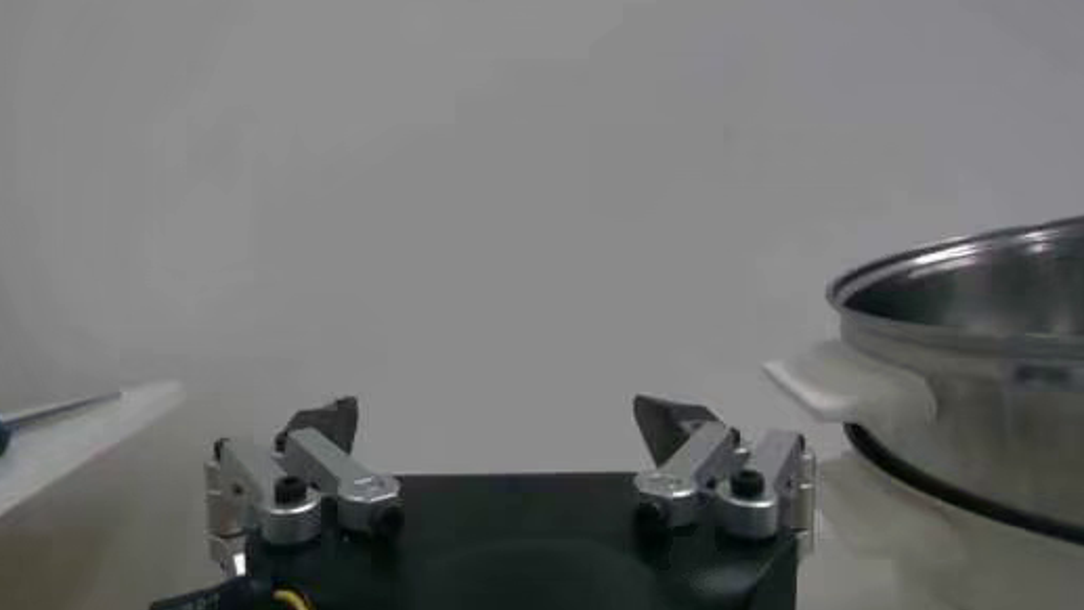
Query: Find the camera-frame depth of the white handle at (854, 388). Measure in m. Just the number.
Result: 0.294
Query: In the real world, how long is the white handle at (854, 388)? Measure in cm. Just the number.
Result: 6.9
